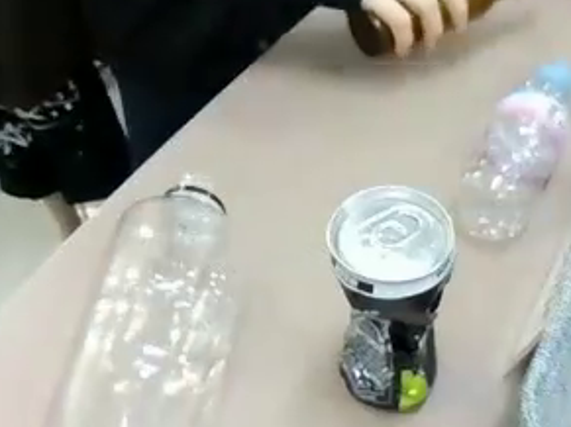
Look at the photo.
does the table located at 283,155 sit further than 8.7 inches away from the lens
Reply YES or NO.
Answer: YES
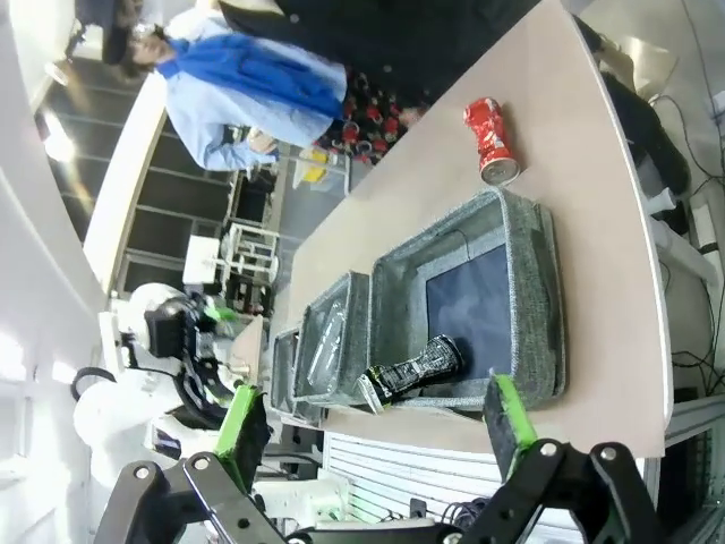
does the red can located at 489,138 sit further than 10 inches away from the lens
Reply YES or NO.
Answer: YES
